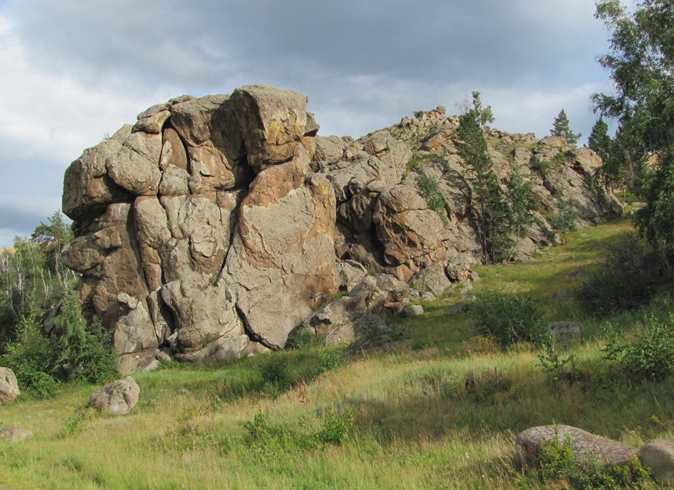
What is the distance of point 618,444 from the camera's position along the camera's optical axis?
672 centimetres

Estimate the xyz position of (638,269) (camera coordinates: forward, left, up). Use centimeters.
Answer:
(2037, -1216, -99)

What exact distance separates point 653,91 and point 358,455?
57.5 ft

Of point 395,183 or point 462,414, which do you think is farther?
point 395,183

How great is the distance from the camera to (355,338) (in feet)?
85.9

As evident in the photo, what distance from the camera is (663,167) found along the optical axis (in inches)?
740

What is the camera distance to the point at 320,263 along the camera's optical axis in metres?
31.7

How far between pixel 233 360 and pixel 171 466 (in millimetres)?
16783

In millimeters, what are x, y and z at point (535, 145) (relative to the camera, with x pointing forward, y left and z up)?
(61944, -24525, 12331)

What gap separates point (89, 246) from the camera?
2870 cm

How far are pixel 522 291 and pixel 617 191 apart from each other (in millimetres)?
42719

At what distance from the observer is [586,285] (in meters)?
22.3

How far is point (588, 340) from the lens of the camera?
13.6 metres

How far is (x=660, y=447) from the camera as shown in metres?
6.06

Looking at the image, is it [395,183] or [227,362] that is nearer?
[227,362]

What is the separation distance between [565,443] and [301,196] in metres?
26.1

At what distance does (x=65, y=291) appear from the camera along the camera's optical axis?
30391 millimetres

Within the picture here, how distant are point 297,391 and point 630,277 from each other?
1410 cm

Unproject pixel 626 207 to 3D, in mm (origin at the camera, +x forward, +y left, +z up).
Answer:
(56778, -32647, 4271)

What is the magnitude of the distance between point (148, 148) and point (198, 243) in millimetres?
6774

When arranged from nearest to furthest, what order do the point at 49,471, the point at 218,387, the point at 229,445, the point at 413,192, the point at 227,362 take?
the point at 49,471
the point at 229,445
the point at 218,387
the point at 227,362
the point at 413,192

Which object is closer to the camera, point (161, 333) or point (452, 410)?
point (452, 410)

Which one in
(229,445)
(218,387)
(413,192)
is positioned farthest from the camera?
(413,192)
